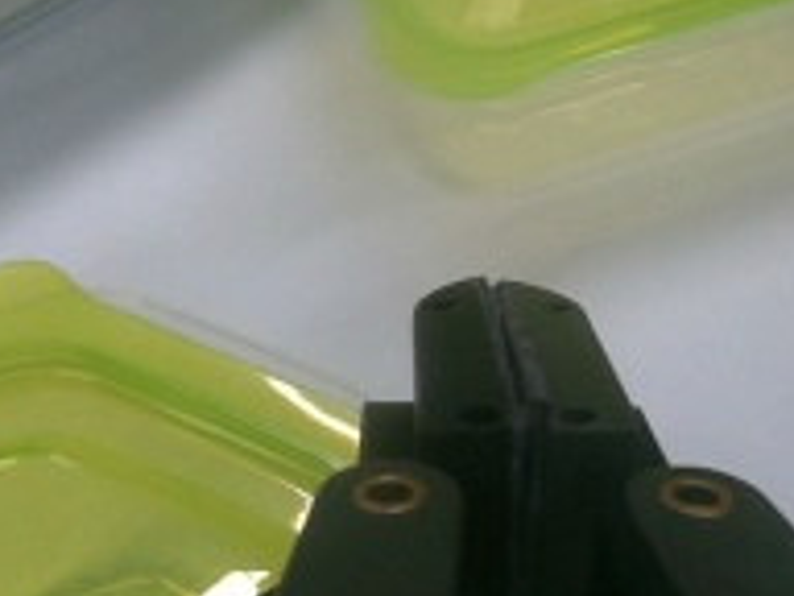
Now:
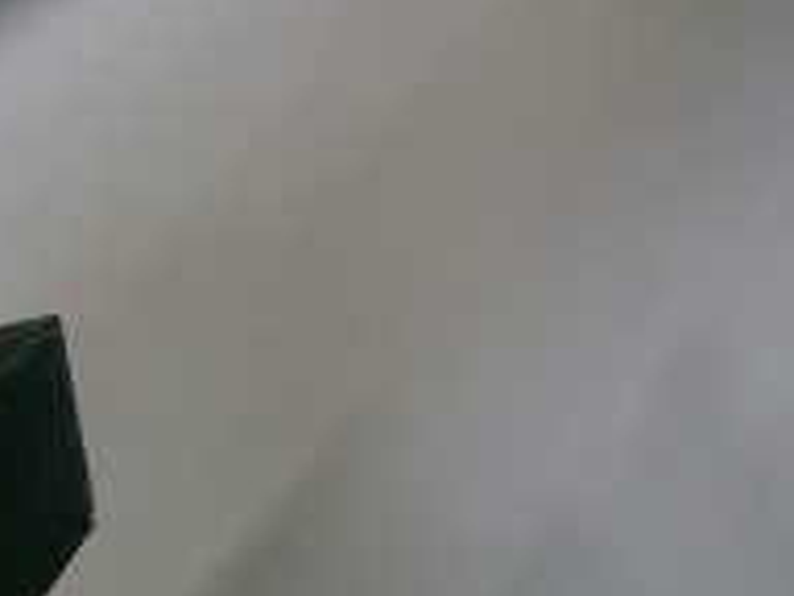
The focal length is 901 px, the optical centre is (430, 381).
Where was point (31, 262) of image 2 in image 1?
[367, 193]
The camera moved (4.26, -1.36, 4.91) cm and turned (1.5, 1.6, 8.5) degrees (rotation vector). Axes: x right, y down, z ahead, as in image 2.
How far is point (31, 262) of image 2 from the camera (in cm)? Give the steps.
In image 1: (367, 193)
Lens distortion: small
With the camera's turn undone = (367, 193) rotated by (-1.5, -1.6, -8.5) degrees = (317, 230)
Disparity in x = 317 - 31 = 286 px
Pixels from centre = 317 - 430 = -113 px
Depth = (focal length · move right - pixels from centre · move ahead) / disparity = (901 · 4.26 - (-113) · 4.91) / 286 = (3838.26 - (-554.83)) / 286 = 4393.09 / 286 = 15.4 cm
